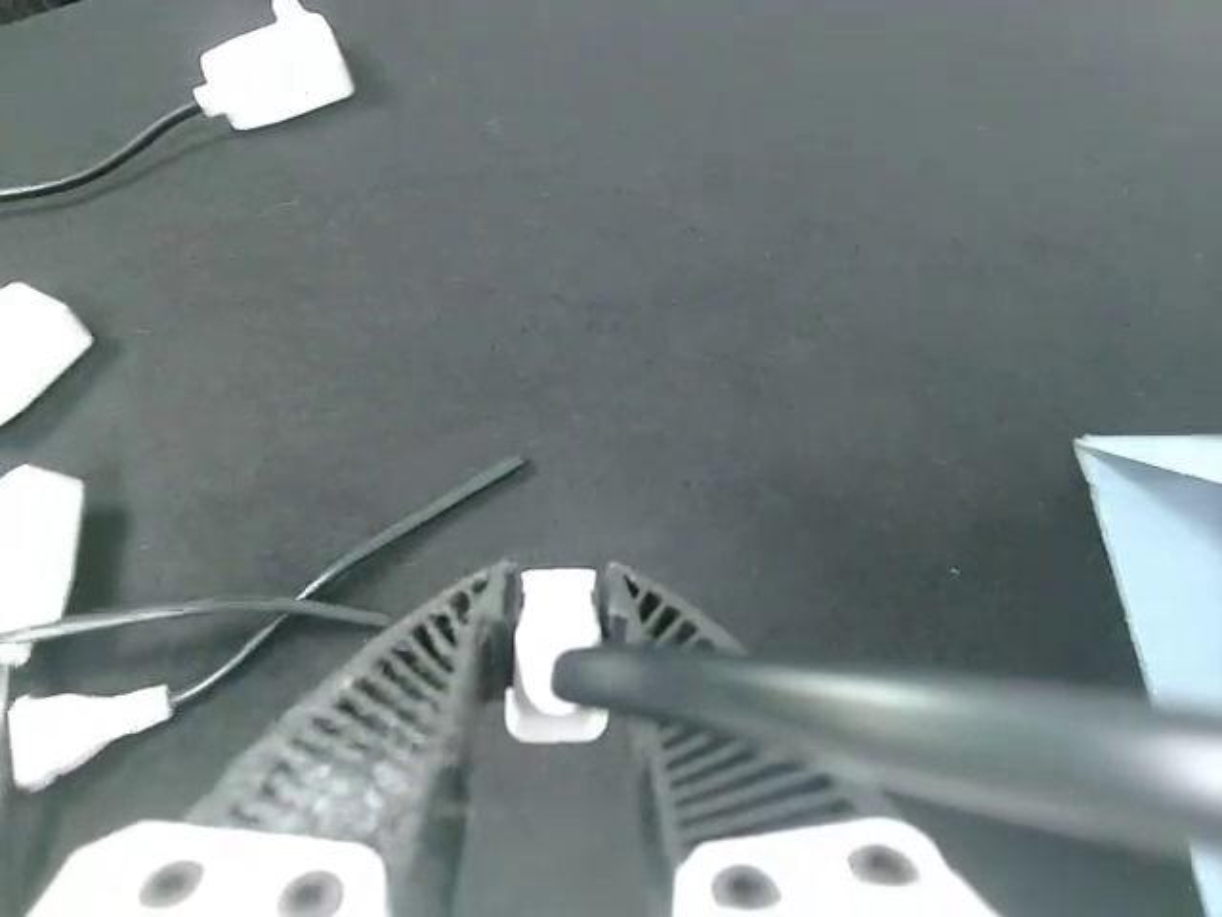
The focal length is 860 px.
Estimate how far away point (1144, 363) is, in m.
0.28
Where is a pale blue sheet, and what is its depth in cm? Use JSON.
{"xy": [1165, 554], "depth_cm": 25.0}
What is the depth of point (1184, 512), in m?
0.25
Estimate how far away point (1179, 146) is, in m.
0.31
